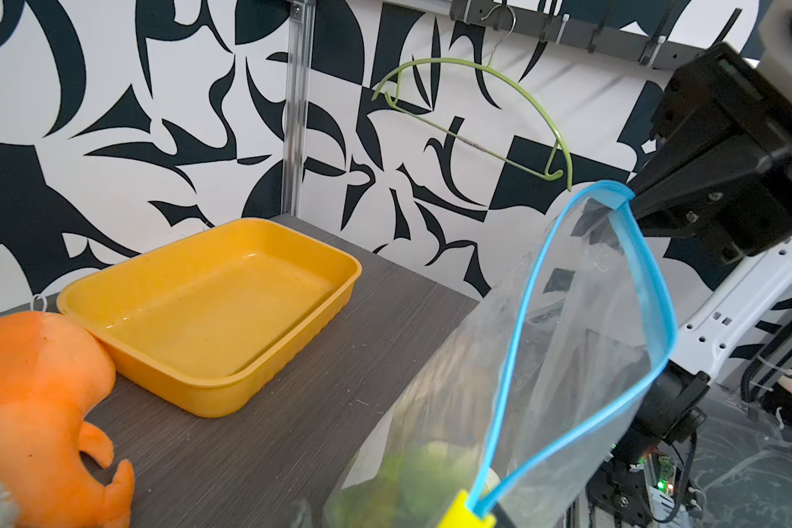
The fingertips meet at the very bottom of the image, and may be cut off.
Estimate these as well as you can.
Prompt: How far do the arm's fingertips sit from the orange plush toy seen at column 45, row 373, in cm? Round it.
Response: About 36 cm

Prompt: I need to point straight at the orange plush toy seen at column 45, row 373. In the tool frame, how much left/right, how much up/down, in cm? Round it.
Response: Left: 29 cm / down: 9 cm

